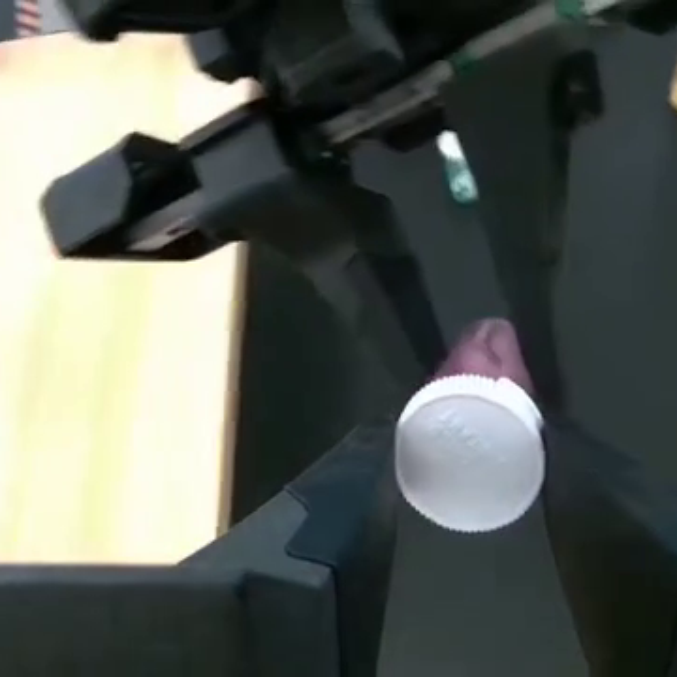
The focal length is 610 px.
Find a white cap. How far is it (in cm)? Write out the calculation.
Pixel: (471, 452)
Endpoints: (470, 377), (470, 533)
Apparent span = 533 - 377 = 156 px
True span ≈ 2.7 cm
Distance = focal length × true span / apparent span = 610 × 2.7 / 156 = 10.6 cm
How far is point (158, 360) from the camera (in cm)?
31.4
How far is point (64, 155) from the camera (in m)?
0.372
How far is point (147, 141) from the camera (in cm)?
15.3
